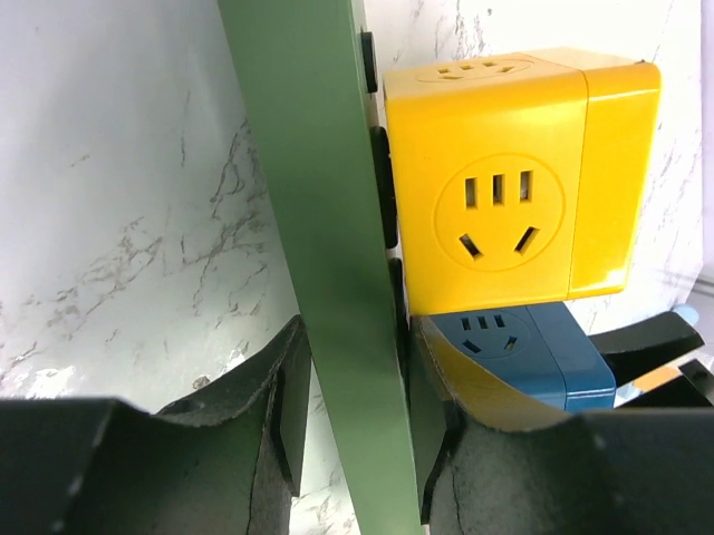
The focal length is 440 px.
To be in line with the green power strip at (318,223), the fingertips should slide 0.4 inches left.
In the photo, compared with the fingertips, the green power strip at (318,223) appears higher.
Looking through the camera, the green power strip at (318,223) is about 4.5 inches away.
